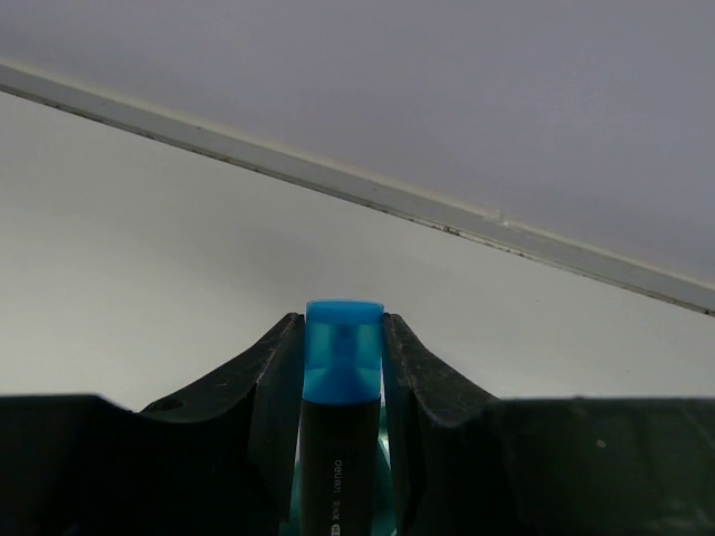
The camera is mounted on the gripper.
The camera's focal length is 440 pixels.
How far is the spot at column 588, row 51 from where the picture was taken?
=> 25.1 centimetres, roughly.
how far between the spot at column 46, row 297 and the spot at column 146, row 149
=> 14.5 centimetres or so.
Between the spot at column 422, row 97 and the spot at column 146, row 149, how much farther out is the latter?
=> 5.6 centimetres, approximately.
How far is the spot at column 683, row 220 from where the picture was taken?
=> It's about 33.5 centimetres away.
Roughly how far is the spot at column 683, row 220 from the spot at column 562, row 233 in the actual scene?
=> The distance is about 8.7 centimetres.
Let me know the depth of the spot at column 358, row 191.
=> Depth: 38.4 centimetres.
Depth-wise, which is further back, the spot at column 46, row 297 or the spot at column 562, row 233?
=> Looks like the spot at column 562, row 233.
